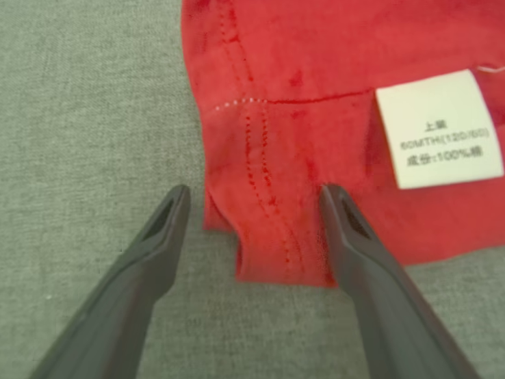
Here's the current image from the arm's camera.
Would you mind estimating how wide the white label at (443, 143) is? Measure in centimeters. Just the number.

2.5

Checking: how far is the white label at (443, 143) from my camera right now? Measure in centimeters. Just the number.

8.2

